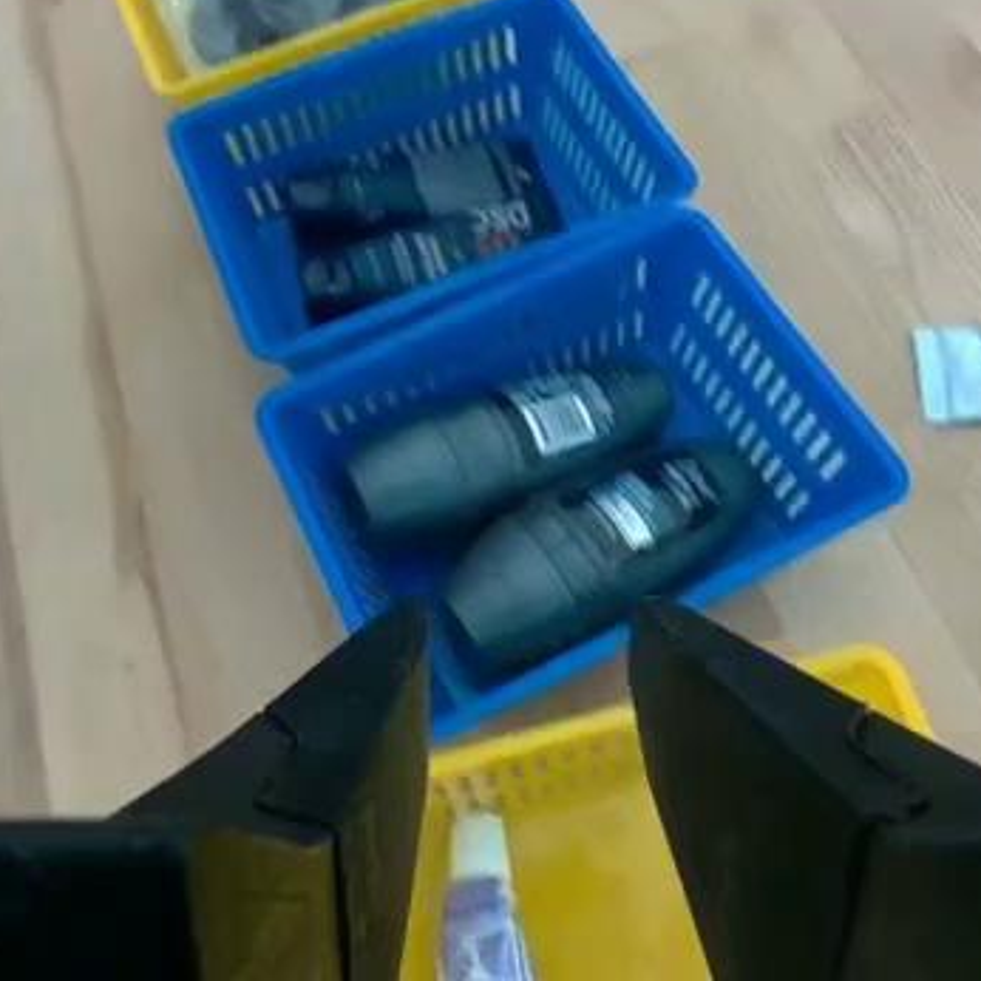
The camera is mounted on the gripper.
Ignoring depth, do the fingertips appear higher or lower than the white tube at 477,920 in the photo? higher
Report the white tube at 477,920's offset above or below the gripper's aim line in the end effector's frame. down by 5 in
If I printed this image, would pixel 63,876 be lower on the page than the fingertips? yes
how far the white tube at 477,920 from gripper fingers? ~6 in
